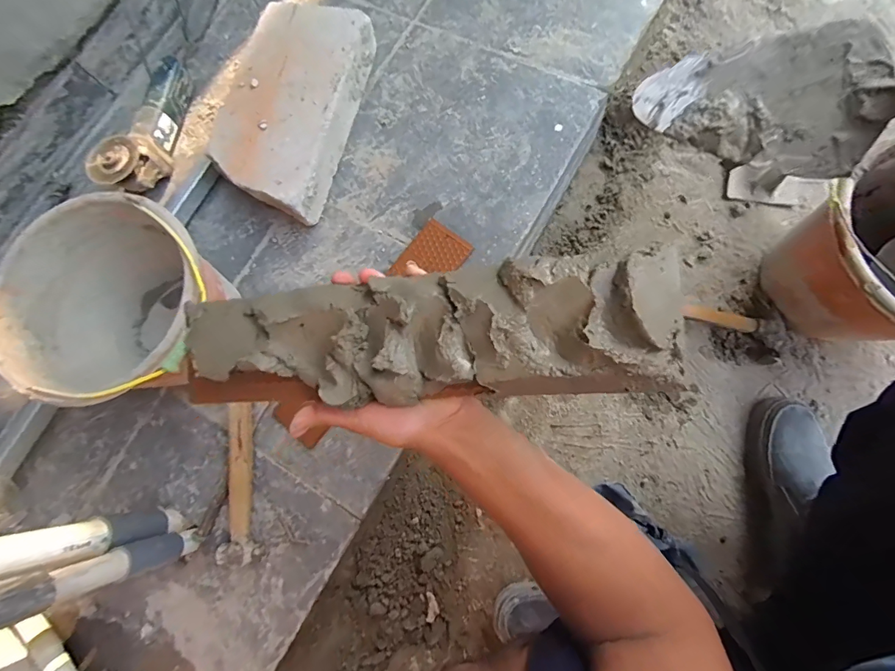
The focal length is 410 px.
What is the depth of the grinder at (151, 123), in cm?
75.7
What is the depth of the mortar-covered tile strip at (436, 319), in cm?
29.9
